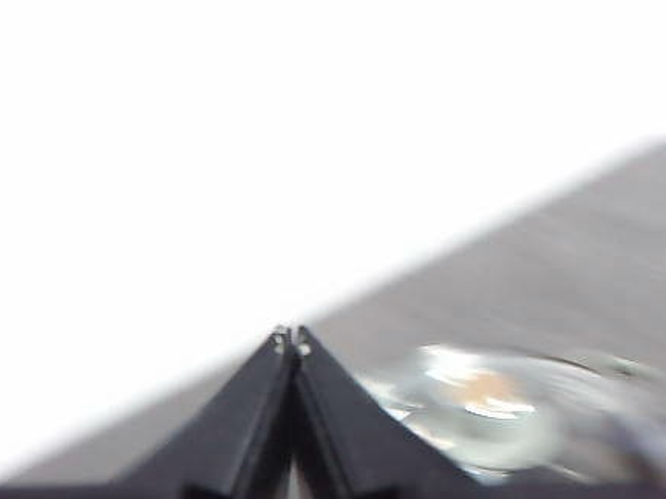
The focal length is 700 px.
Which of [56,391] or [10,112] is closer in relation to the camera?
[10,112]

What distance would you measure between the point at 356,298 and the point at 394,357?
0.430 feet

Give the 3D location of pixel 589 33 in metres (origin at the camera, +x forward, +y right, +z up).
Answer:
(1.073, 0.387, 0.328)

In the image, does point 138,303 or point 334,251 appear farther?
point 334,251

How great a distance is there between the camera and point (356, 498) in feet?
0.249

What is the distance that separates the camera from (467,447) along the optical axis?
453 millimetres

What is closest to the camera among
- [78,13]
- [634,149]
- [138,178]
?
[78,13]

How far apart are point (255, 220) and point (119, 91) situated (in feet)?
0.771

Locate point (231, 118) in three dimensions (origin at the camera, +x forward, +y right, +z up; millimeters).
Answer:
(807, -119, 154)

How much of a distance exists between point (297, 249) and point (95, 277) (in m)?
0.262

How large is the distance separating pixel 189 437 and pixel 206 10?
723mm

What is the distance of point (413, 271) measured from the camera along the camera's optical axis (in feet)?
2.999

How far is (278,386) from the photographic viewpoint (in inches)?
4.29

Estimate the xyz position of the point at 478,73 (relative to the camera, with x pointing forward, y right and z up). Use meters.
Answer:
(0.982, 0.203, 0.247)

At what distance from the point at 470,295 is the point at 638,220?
25.2 cm

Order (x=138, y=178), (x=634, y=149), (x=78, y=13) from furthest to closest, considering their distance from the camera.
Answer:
(x=634, y=149) → (x=138, y=178) → (x=78, y=13)

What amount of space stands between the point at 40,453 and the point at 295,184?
0.423m

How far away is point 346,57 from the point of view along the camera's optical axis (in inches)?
33.90

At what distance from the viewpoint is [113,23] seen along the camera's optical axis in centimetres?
69.8

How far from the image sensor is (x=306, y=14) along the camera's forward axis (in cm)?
81.0

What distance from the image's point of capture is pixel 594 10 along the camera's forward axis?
1.060 m

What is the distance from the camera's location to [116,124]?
0.738 metres

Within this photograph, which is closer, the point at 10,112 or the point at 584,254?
the point at 10,112
